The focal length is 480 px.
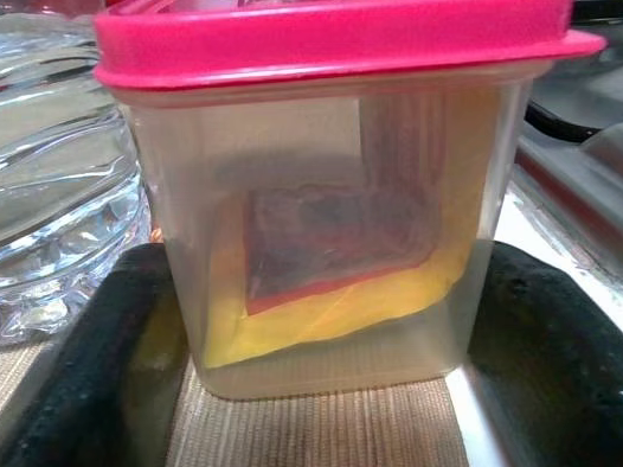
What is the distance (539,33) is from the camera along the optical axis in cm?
5.8

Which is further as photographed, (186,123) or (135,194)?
(135,194)

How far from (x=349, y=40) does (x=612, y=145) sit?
12.5cm

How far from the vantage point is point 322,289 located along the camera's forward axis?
0.082 m

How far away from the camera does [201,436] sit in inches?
3.33

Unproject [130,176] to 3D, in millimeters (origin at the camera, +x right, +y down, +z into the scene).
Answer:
(-41, -13, 108)

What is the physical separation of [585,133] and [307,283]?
128 millimetres

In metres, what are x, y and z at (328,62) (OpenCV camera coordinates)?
(0.002, -0.020, 0.055)

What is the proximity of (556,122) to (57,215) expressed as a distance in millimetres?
161

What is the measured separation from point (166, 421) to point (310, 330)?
0.029 meters

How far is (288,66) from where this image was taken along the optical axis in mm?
55

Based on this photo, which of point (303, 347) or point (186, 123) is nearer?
point (186, 123)

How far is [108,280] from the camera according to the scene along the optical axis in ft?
0.270

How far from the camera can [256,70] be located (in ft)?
0.180

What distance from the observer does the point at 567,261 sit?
12.2 centimetres

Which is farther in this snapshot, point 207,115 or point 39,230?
point 39,230

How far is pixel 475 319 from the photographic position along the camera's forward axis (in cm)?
9.2
